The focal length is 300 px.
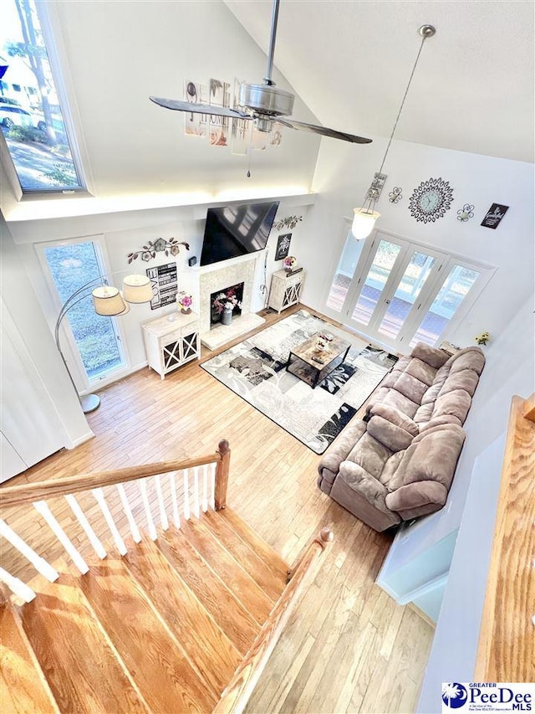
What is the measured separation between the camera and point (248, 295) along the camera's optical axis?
593cm

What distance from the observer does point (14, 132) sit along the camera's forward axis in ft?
8.25

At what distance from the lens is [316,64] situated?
11.6 ft

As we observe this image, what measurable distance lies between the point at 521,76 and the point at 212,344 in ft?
15.3

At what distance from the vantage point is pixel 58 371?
118 inches

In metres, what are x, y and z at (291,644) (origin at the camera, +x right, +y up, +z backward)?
(0.19, -2.34, -2.44)

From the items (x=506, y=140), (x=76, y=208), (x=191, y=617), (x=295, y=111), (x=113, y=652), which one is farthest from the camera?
(x=295, y=111)

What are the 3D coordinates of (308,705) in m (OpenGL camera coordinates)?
(0.30, -2.54, -2.19)

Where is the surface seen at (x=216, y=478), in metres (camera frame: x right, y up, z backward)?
(-0.42, -1.02, -2.52)

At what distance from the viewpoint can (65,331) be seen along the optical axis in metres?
3.46

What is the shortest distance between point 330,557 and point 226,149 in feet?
16.6

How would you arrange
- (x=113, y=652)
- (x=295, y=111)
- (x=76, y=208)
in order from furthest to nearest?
(x=295, y=111), (x=76, y=208), (x=113, y=652)

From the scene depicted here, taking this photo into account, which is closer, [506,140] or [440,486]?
[440,486]

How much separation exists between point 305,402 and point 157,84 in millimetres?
4161

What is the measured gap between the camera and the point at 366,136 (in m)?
4.80

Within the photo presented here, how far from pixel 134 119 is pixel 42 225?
4.79ft

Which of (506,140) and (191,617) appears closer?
(191,617)

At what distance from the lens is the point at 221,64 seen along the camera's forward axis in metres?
3.44

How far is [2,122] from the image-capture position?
2445 mm

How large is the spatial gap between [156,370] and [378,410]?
325cm

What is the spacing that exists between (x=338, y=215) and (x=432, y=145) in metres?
1.75

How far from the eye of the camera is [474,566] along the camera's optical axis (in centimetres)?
123
